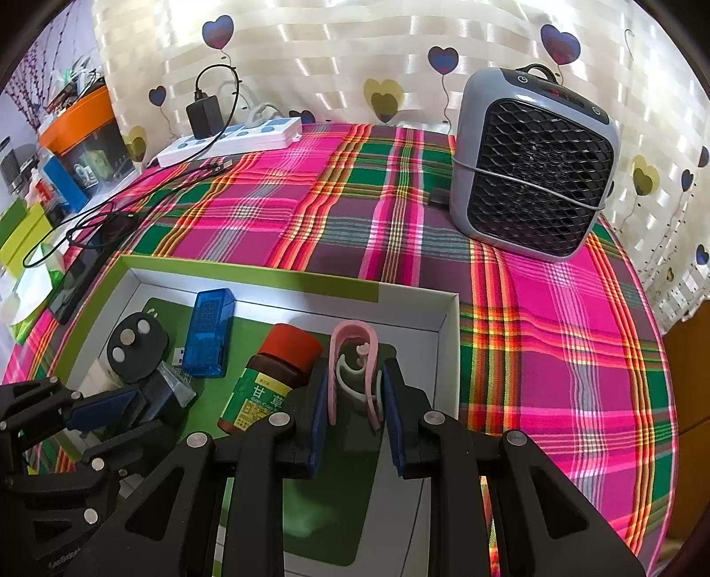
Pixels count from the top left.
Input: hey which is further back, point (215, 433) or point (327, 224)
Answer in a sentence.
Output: I think point (327, 224).
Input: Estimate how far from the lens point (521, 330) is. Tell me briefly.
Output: Depth: 144 mm.
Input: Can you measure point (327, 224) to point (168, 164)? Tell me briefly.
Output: 357 mm
